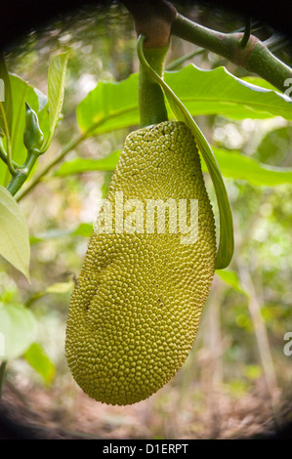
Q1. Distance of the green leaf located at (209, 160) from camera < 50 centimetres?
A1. no

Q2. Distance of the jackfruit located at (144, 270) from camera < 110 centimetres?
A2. yes

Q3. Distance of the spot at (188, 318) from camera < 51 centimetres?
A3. no

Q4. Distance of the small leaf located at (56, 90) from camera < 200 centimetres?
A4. yes

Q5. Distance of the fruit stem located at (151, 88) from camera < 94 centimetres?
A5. yes

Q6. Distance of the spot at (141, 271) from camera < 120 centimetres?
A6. yes

